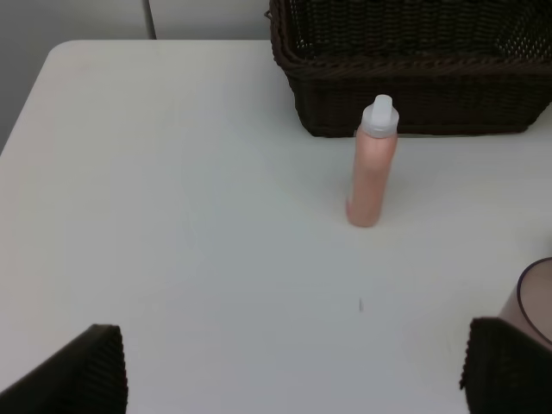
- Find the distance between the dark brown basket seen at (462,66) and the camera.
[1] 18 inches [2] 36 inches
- [1]
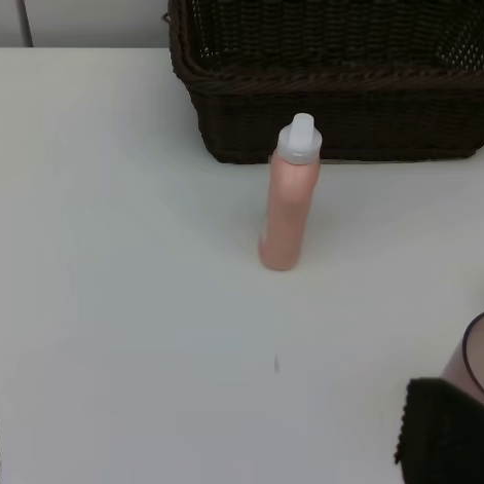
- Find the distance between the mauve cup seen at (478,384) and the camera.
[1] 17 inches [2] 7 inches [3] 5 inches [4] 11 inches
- [4]
